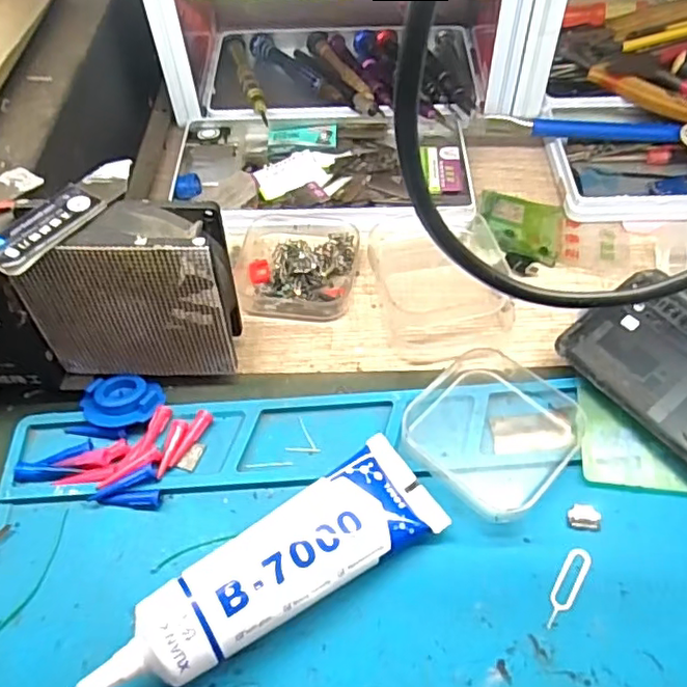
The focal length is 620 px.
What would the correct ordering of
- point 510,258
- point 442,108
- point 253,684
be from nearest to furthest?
point 253,684, point 510,258, point 442,108

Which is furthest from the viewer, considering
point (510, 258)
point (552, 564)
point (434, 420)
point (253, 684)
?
point (510, 258)

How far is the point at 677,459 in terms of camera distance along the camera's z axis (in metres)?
0.257

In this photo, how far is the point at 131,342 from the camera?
27.3cm

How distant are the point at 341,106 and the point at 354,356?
188 mm

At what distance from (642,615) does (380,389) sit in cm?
13.7

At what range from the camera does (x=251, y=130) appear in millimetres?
415

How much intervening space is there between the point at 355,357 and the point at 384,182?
0.406 feet

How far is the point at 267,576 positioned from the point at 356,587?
1.49 inches

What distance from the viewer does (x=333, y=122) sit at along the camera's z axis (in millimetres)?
406

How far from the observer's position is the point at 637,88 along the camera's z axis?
387mm

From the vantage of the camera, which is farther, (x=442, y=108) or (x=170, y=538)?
(x=442, y=108)

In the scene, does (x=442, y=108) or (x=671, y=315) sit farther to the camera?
(x=442, y=108)

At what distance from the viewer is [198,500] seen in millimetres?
258

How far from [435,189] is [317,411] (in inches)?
6.50

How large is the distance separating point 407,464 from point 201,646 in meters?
0.104

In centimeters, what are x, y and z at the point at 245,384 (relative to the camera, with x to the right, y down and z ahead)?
(-4.7, 2.0, 29.7)

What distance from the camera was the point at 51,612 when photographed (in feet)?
0.764

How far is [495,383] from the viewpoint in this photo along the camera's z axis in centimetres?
28.3

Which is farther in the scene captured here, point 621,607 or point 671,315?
point 671,315

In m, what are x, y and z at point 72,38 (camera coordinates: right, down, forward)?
(-0.138, -0.155, 0.314)

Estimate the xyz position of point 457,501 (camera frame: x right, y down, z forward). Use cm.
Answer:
(4.6, 6.4, 25.2)

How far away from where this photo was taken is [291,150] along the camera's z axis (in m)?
0.395
